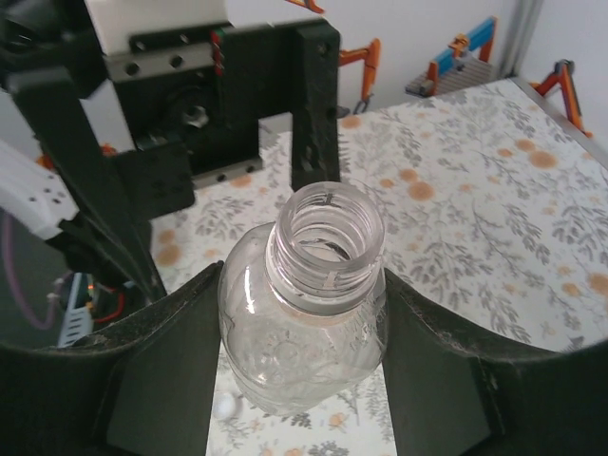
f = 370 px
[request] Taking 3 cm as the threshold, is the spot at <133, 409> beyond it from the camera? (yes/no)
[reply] yes
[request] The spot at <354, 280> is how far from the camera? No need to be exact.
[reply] about 11 cm
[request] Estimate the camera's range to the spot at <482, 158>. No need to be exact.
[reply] about 61 cm
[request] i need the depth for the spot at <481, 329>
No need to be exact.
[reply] about 9 cm
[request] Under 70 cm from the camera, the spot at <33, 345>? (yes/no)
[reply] yes
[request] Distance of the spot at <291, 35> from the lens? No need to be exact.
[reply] about 19 cm
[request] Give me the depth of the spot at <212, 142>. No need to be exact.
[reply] about 22 cm
